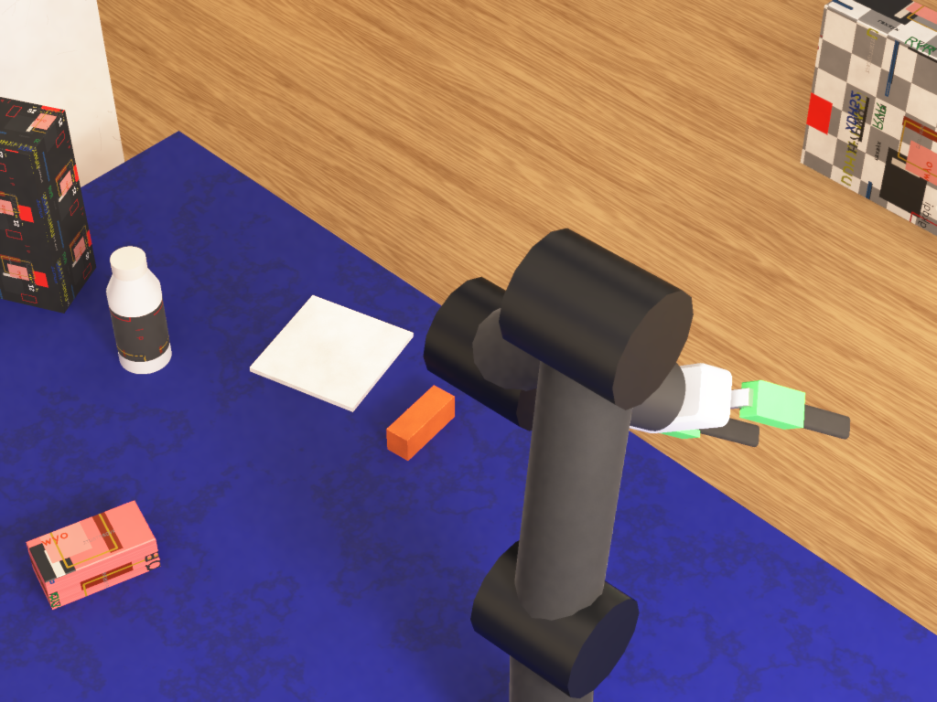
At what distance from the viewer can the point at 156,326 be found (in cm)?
161.2

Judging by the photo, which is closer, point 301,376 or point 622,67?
point 301,376

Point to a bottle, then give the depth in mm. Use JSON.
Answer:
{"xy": [137, 313], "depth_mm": 1591}

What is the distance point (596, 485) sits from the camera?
109.9cm

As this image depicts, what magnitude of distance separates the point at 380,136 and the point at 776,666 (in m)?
1.775

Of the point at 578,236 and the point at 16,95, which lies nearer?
the point at 578,236

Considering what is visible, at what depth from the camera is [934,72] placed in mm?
2689

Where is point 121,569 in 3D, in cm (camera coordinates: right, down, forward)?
(-27.4, 17.3, 146.6)

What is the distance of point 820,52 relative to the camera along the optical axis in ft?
9.278

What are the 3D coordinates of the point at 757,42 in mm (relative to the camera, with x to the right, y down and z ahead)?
(502, -537, 3225)

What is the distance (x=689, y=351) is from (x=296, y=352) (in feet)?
3.721

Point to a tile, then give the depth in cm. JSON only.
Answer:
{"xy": [331, 353], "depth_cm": 165.2}

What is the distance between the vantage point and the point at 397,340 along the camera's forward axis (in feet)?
5.457

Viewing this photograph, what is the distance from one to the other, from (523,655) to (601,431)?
196 millimetres

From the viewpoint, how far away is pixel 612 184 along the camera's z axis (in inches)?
116.31

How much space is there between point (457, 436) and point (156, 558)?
0.911ft

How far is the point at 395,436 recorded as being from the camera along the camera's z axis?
1556mm

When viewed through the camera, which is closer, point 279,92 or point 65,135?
point 65,135

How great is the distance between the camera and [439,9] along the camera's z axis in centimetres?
330.2
